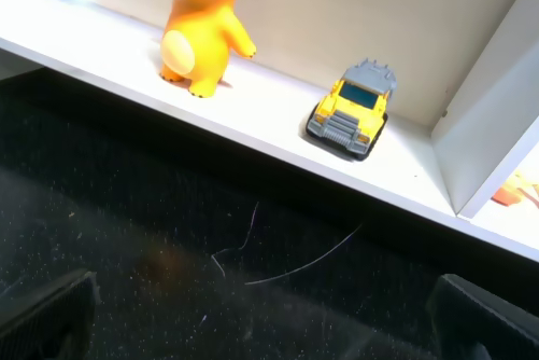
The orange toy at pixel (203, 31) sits 0.30 m from the camera.
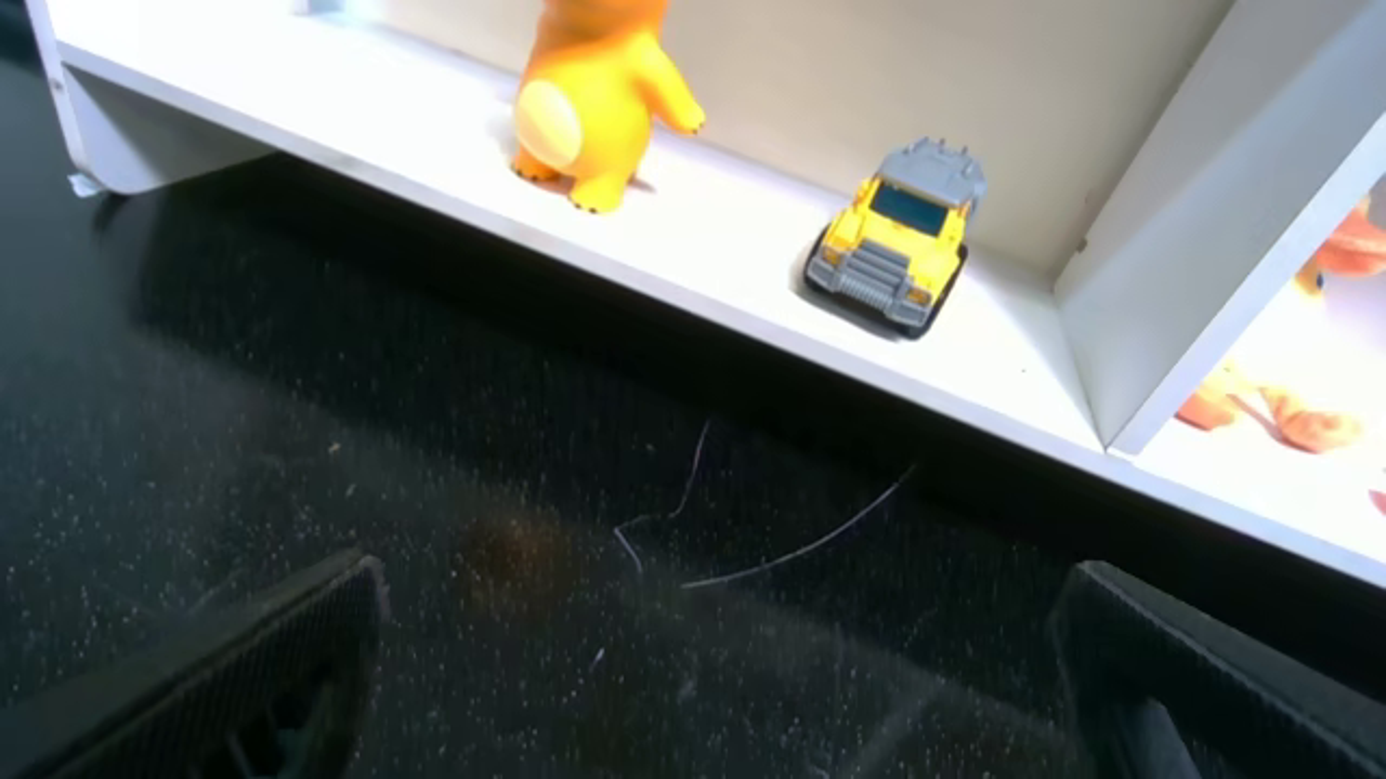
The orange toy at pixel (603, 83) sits 0.31 m from the camera.
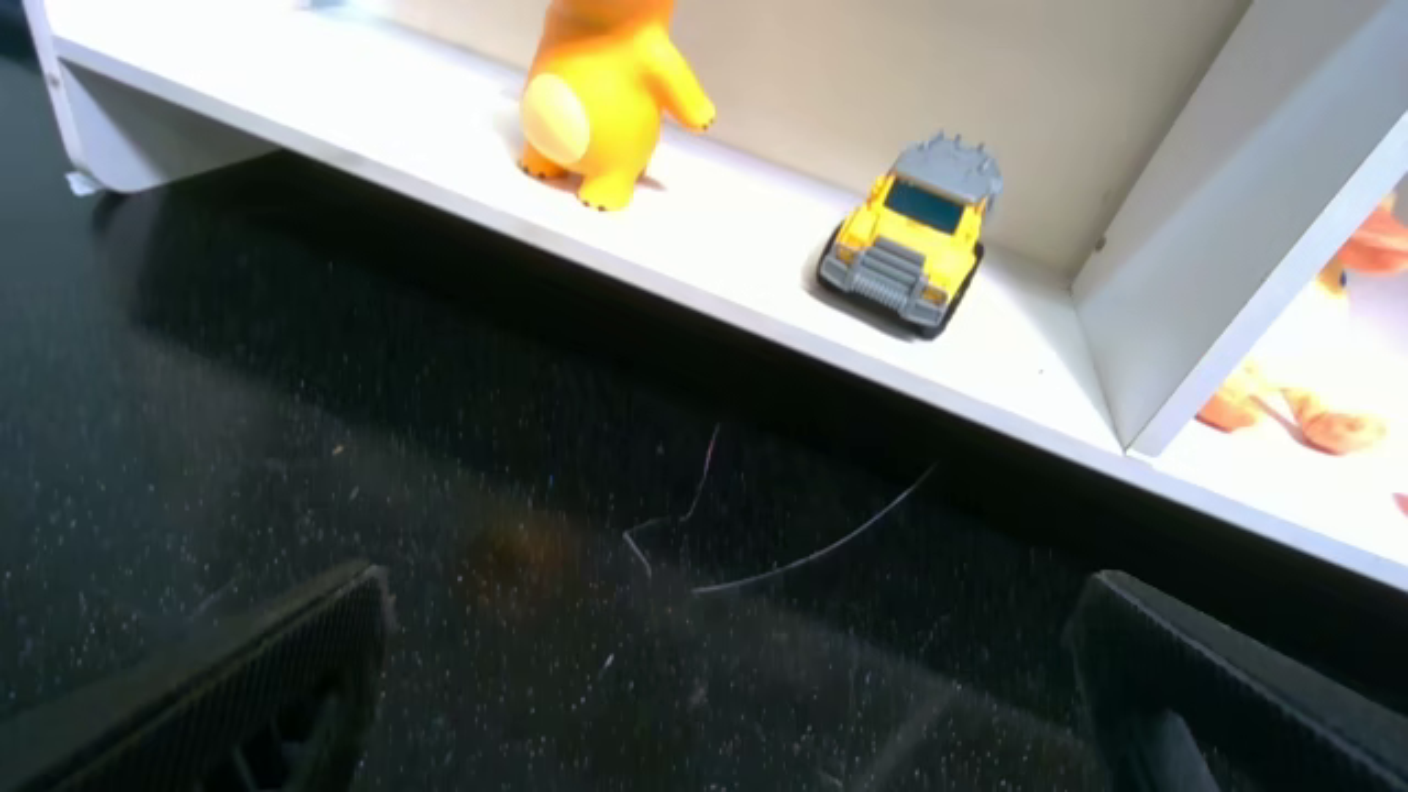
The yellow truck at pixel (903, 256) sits 0.29 m from the camera.
